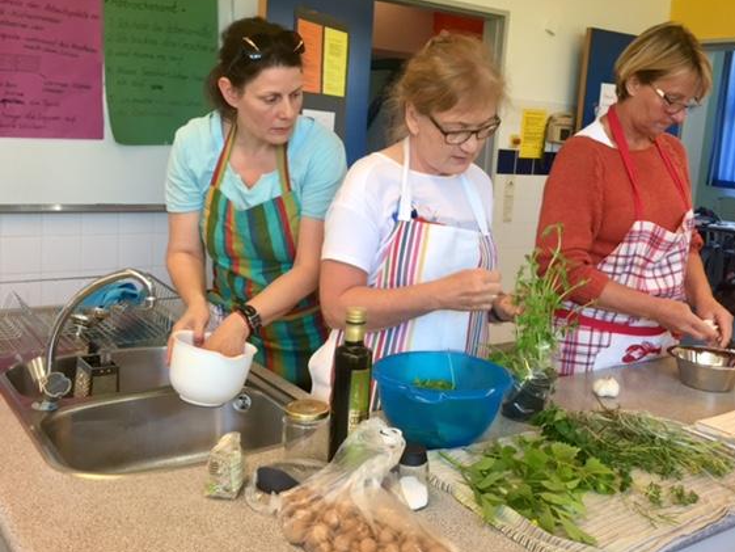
**Question:** Would you mind estimating how wide the dark glass olive oil bottle at (350, 380) is?
**Answer:** Close to 0.07m.

**Question:** Would you mind estimating how wide the blue plastic bowl at (440, 405) is?
**Answer:** Close to 0.23m.

**Question:** Compare the dark glass olive oil bottle at (350, 380) with the small metal bowl at (708, 367): which one is closer to the camera?
**Answer:** It's the dark glass olive oil bottle.

